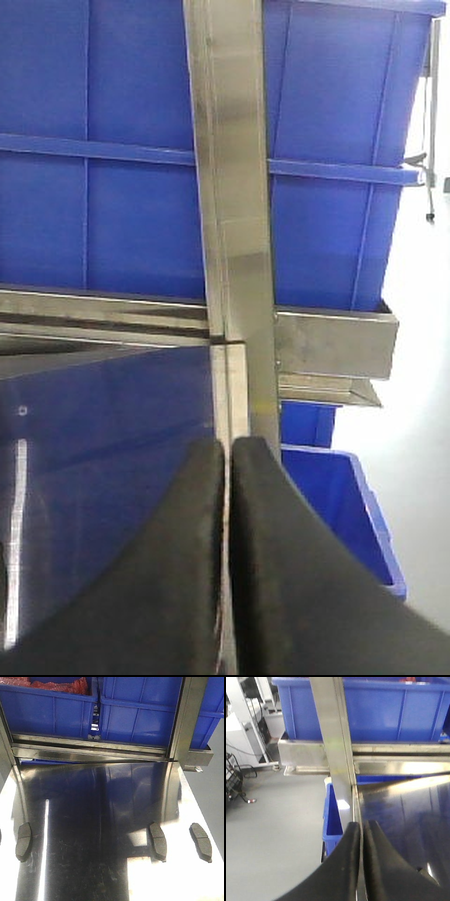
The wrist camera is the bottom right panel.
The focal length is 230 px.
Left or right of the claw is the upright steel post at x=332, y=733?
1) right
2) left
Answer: 2)
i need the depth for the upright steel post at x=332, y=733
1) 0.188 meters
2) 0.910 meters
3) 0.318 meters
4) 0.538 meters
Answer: 4)
